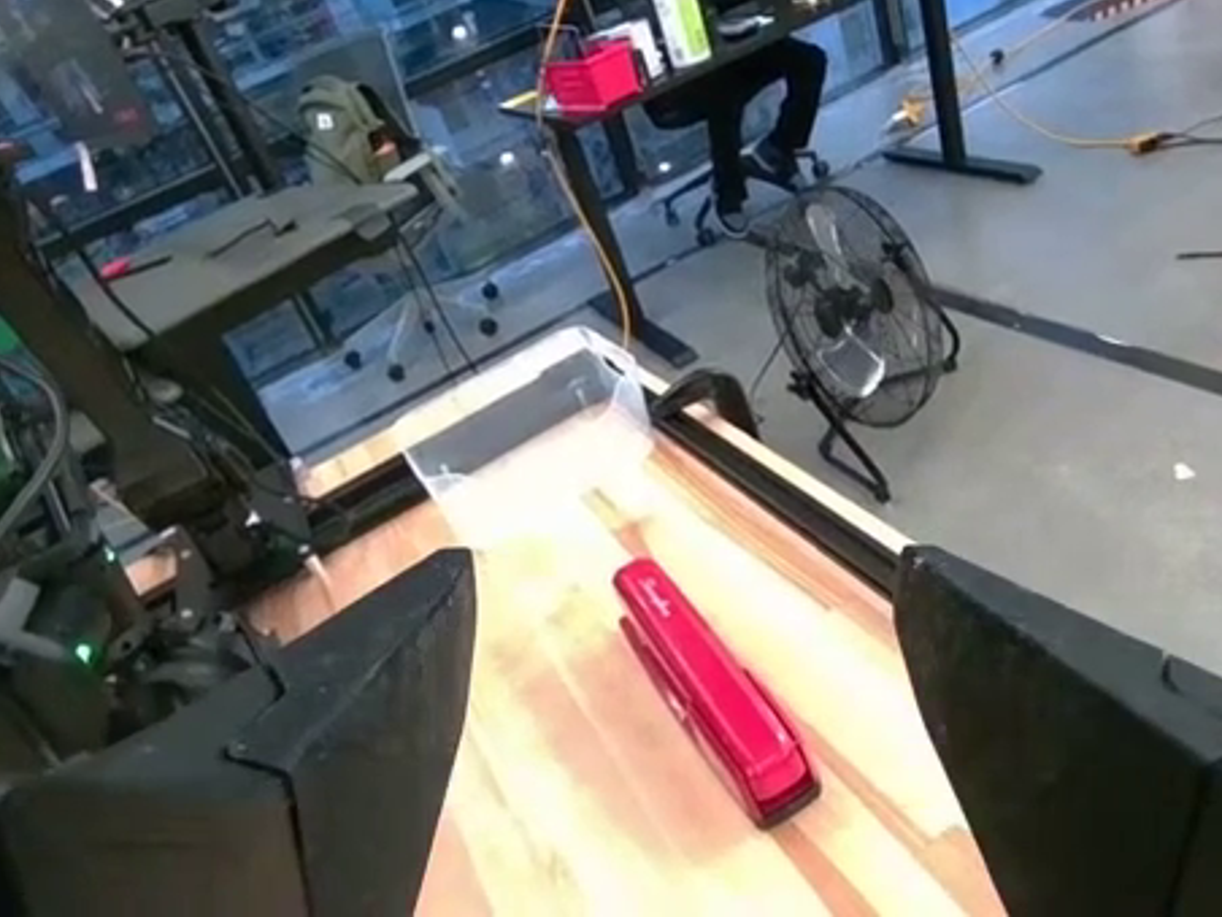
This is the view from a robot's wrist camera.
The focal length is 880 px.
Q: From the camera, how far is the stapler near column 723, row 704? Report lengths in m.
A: ~0.439 meters.
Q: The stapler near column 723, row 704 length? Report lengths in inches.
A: ~6.6 inches.
